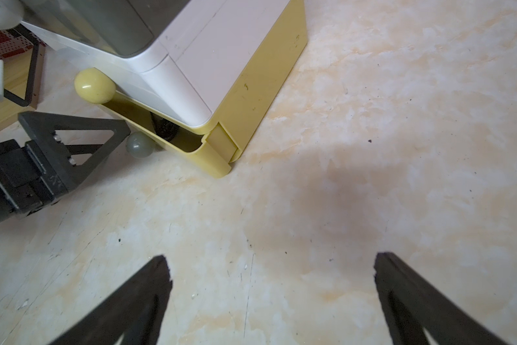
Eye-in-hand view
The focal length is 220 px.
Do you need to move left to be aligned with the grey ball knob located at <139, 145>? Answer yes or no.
yes
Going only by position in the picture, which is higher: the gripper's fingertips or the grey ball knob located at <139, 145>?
the grey ball knob located at <139, 145>
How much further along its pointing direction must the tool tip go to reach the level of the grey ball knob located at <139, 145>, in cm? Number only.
16.2
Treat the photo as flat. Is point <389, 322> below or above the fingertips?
below
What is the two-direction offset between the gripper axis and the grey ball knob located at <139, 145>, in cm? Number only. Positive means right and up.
(-15.3, -2.3)
